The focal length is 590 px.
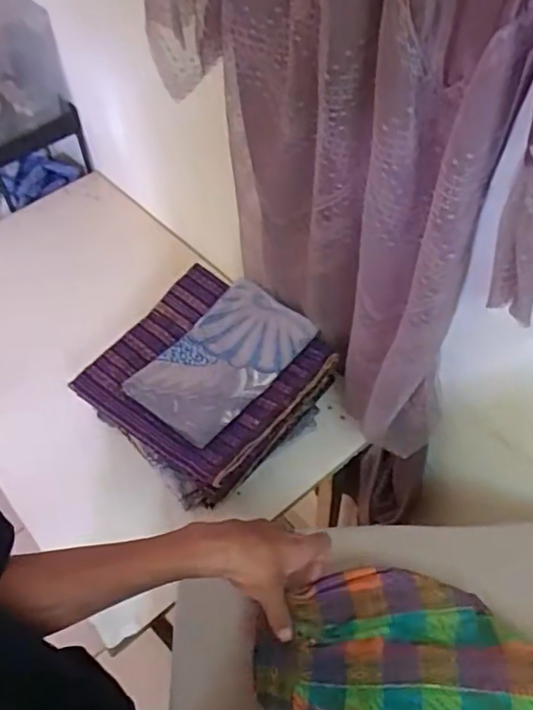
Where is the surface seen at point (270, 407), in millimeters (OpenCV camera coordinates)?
(5, 69, 749)

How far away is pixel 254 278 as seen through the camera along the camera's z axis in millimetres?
841

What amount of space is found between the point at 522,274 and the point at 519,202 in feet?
0.20

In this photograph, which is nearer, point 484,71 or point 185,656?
point 484,71

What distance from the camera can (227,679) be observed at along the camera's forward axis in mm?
536

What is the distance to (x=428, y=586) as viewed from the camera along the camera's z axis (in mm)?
552

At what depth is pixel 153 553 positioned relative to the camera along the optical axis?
1.453 feet

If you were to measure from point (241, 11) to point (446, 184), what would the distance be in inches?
10.72

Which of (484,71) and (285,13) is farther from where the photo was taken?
(285,13)

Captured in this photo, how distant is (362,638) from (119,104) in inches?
43.17

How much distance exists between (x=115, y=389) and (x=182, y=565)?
35.2 cm

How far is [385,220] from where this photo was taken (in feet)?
1.87

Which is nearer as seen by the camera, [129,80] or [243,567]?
[243,567]

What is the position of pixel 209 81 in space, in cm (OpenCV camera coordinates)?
(-10.1, -47.5, 107.4)

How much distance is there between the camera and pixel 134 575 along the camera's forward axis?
17.06 inches

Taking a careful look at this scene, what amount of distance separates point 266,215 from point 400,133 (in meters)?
0.24

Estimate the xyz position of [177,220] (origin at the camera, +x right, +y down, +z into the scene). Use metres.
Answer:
(-0.220, -0.324, 1.472)

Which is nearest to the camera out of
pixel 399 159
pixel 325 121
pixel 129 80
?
pixel 399 159

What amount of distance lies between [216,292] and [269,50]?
12.47 inches

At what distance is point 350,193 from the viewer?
0.62m

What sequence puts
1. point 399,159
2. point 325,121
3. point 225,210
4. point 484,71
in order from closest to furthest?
point 484,71, point 399,159, point 325,121, point 225,210

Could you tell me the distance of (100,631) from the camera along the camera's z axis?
68.0cm

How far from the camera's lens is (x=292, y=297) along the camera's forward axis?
2.735ft
